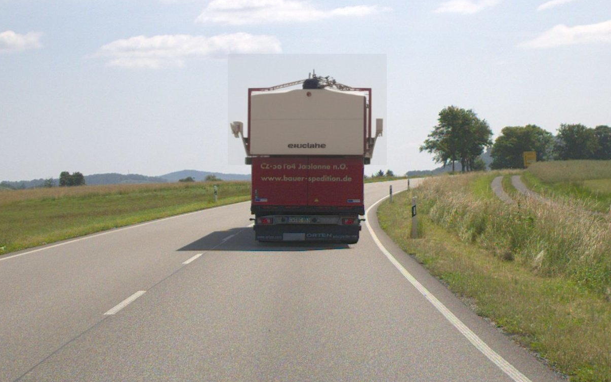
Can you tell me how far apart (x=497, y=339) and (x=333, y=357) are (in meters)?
2.38

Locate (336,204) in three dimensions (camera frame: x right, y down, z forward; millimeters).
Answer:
(688, 304, 38122)

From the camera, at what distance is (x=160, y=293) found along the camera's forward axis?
22.7m

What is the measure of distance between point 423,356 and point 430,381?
1.78 m

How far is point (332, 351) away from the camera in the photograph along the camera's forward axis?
50.3 feet

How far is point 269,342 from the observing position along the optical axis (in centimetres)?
1621

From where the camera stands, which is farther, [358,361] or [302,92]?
[302,92]

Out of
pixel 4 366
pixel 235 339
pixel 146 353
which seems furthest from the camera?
pixel 235 339

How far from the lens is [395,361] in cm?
1451

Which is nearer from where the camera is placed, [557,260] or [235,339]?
[235,339]

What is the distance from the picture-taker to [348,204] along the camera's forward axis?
38.1 meters

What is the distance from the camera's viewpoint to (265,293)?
22959 millimetres

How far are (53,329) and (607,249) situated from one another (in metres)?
11.9

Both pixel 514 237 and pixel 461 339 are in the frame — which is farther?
pixel 514 237

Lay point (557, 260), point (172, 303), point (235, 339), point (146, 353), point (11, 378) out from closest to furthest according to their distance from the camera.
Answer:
1. point (11, 378)
2. point (146, 353)
3. point (235, 339)
4. point (172, 303)
5. point (557, 260)

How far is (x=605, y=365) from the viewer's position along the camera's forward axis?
1384 cm

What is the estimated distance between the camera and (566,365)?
14.5 meters

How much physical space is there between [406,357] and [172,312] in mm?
5403

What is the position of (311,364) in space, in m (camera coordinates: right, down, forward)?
(0.05, 1.41, 14.26)

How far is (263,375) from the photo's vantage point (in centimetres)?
1333

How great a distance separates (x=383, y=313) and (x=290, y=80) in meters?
18.8

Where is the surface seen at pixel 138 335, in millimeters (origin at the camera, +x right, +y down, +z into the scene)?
(-1605, 1385, 16712)

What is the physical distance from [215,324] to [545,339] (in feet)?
11.6
